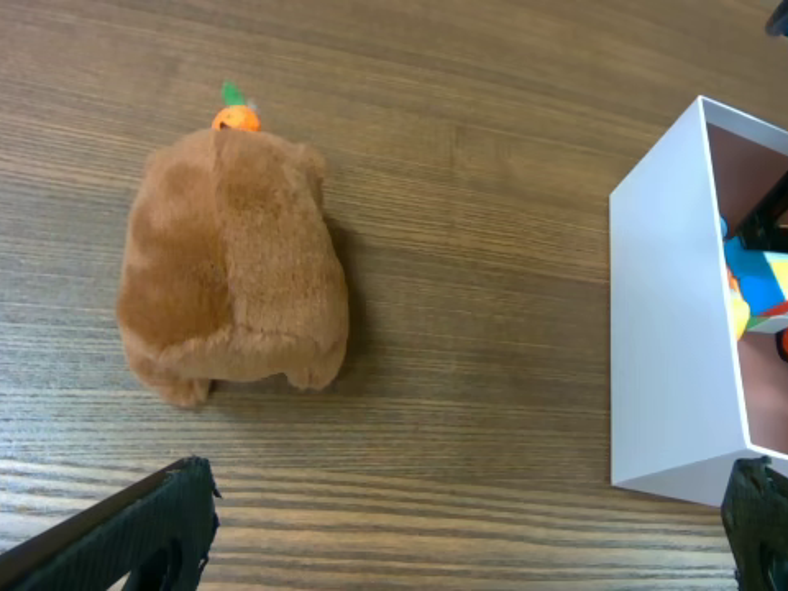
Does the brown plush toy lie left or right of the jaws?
That's left.

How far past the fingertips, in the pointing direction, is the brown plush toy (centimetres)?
The brown plush toy is 8 cm ahead.

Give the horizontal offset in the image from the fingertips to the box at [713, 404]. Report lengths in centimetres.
Looks like 10 cm right.

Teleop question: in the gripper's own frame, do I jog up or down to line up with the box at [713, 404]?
Shift down.

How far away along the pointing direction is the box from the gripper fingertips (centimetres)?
10 cm ahead.

